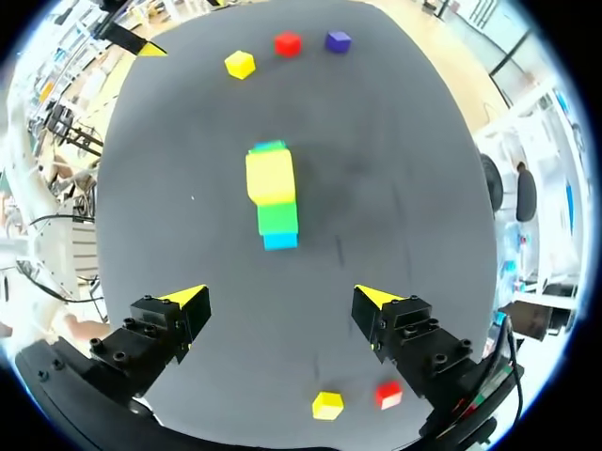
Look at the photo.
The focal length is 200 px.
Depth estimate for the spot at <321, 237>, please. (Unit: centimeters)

The spot at <321, 237> sits about 20.8 cm away.

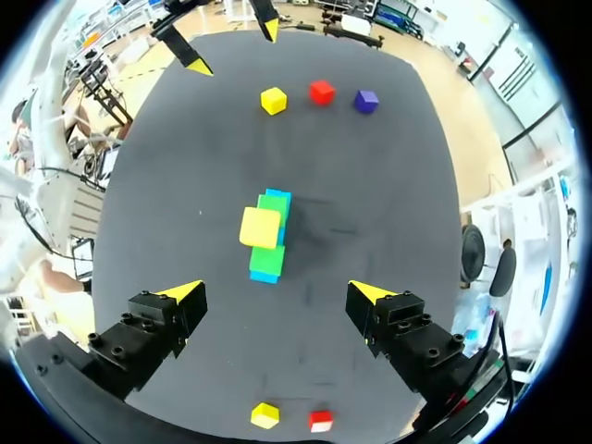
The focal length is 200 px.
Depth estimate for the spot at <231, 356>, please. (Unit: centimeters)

The spot at <231, 356> sits about 21.0 cm away.

